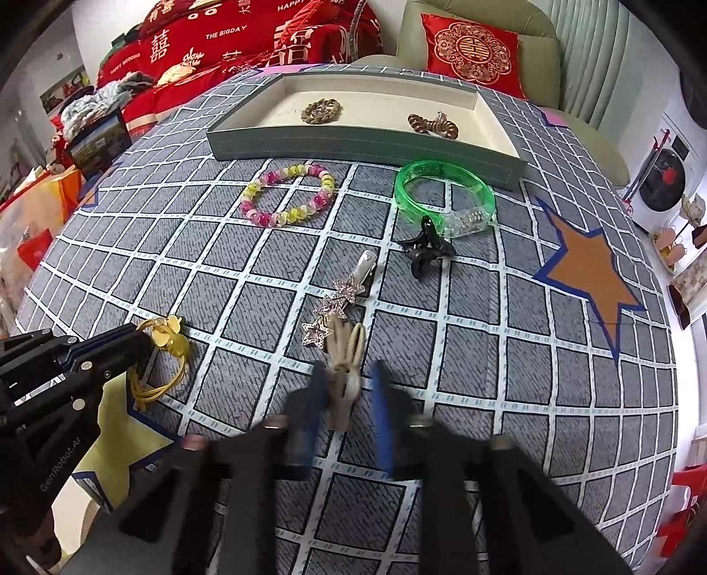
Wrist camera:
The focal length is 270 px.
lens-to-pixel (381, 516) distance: 3.7 inches.
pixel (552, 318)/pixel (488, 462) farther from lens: Pixel (552, 318).
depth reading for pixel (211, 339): 5.4 inches.
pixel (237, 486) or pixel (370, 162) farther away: Pixel (370, 162).
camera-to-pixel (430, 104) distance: 11.1 inches.
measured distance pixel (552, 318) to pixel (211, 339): 8.1 inches.
